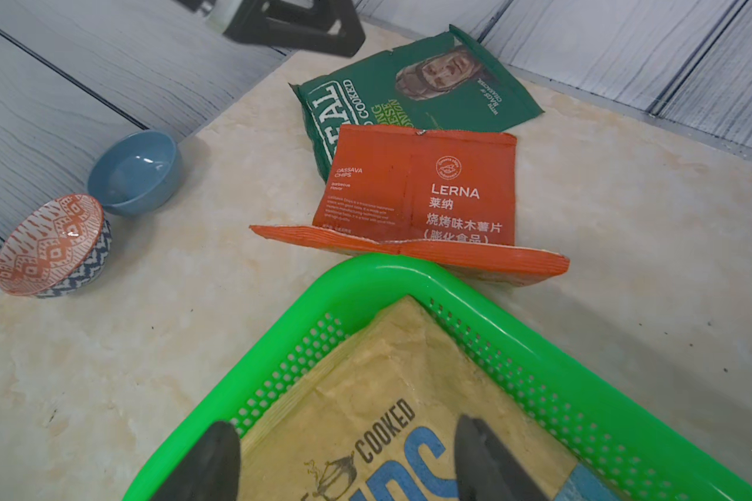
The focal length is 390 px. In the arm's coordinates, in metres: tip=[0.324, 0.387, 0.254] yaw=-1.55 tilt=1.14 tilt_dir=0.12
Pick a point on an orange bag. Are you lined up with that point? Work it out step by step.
Orange bag: pixel (420, 192)
Where the gripper would land if lowered vertically: (402, 486)
Offset right in the picture ≈ 0.029 m
Offset up in the picture ≈ 0.244 m
Picture right, in the arm's axes = (cos(yaw), sin(yaw)) = (cos(-1.55), sin(-1.55)) = (0.021, -1.000)
Picture up, in the arm's axes = (-sin(yaw), cos(yaw)) = (1.000, 0.021)
Move = offset right * picture right + offset up * picture up = 0.029 * (0.021, -1.000) + 0.244 * (1.000, 0.021) = (0.245, -0.024) m
Target = tip + move = (0.324, 0.387) + (0.245, -0.024) = (0.569, 0.363) m
Length of the move = sqrt(0.245^2 + (-0.024)^2) = 0.246 m
Lined up (within 0.02 m)? 0.246 >= 0.02, so no
